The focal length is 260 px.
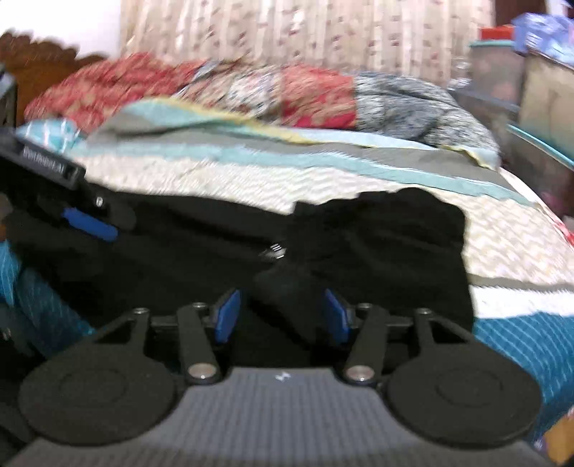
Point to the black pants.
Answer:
(377, 251)

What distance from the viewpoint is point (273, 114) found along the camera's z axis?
75.1 cm

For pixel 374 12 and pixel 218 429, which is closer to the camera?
pixel 218 429

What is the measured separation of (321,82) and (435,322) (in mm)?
851

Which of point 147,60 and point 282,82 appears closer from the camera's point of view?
point 282,82

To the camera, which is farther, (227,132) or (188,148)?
(227,132)

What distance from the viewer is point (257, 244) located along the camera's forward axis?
0.926ft

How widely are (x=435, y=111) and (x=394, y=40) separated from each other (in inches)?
27.42

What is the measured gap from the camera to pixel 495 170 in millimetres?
616

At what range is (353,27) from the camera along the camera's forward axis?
1.075m

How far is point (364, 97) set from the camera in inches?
29.84

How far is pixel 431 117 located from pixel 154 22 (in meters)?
1.603

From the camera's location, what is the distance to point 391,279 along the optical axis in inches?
7.60

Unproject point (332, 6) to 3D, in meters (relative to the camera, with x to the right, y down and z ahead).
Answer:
(0.268, -1.171, 1.024)

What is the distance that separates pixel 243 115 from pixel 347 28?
0.908m

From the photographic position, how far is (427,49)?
104.5cm

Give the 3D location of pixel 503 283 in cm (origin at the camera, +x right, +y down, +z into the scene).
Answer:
(27.2, 6.5, 24.0)

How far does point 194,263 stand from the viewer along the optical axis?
260 mm
